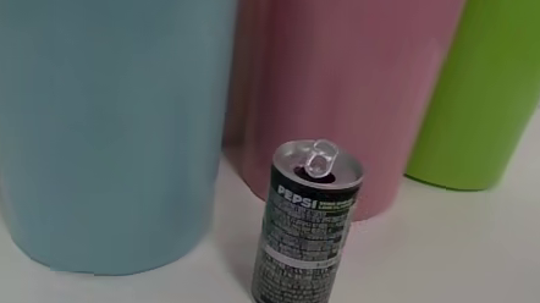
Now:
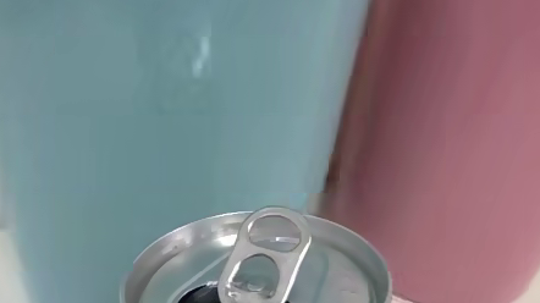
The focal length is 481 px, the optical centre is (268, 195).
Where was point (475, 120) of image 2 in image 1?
[326, 67]
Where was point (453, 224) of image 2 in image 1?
hidden
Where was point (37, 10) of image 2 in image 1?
out of view
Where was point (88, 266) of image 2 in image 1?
[61, 160]
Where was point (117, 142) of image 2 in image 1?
[82, 61]
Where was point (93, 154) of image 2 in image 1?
[66, 71]
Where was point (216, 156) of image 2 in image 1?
[145, 72]
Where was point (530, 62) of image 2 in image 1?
[353, 24]
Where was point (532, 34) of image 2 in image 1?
[351, 5]
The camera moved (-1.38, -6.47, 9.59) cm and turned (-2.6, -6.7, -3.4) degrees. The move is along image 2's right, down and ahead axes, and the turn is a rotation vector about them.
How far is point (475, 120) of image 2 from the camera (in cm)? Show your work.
In image 1: (326, 67)
Lens distortion: small
Without the rotation = (326, 67) rotated by (2.6, 6.7, 3.4) degrees = (394, 46)
Disparity in x = 394 − 475 = -81 px
Pixels from centre = 394 − 268 = 126 px
Depth = (focal length × move right − pixels from centre × move ahead) ÷ disparity = (481 × (-1.38) − 126 × 9.59) ÷ (-81) = (-663.78 − 1208.34) ÷ (-81) = -1872.12 ÷ (-81) = 23.1 cm
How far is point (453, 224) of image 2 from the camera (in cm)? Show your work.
In image 1: hidden, so can't triangulate
Depth ≈ 26.3 cm
